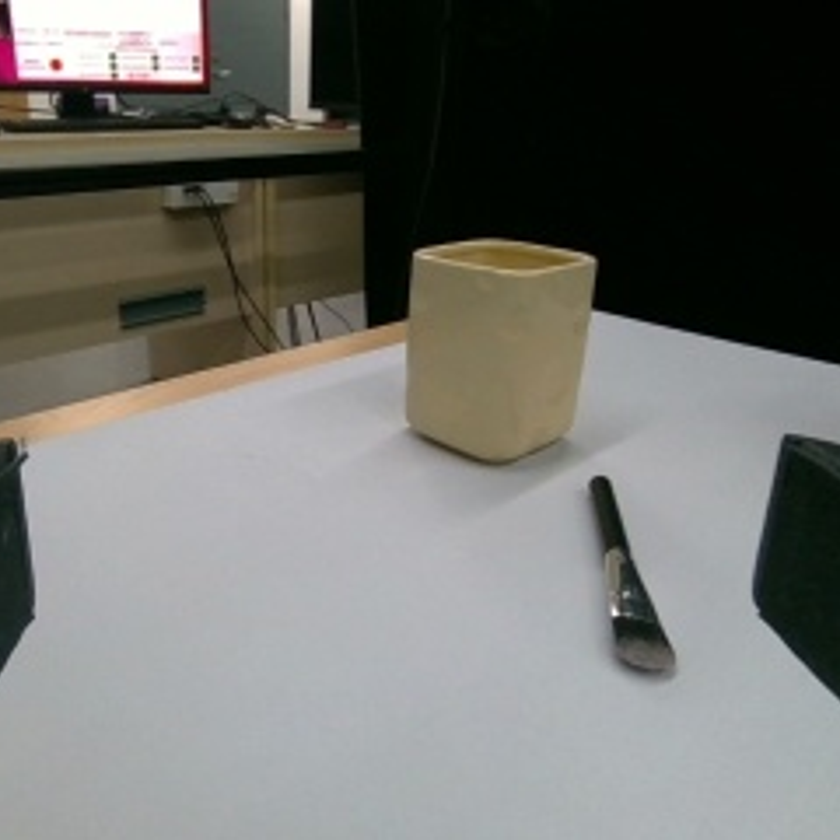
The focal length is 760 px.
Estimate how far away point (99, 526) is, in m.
0.363
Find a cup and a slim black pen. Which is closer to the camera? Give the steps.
Cup: at (502, 288), depth ≈ 38.1 cm
Slim black pen: at (645, 649), depth ≈ 27.1 cm
Comparison: 27.1 < 38.1
Closer to the camera: slim black pen
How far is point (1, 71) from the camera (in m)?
1.652
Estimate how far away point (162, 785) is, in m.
0.226
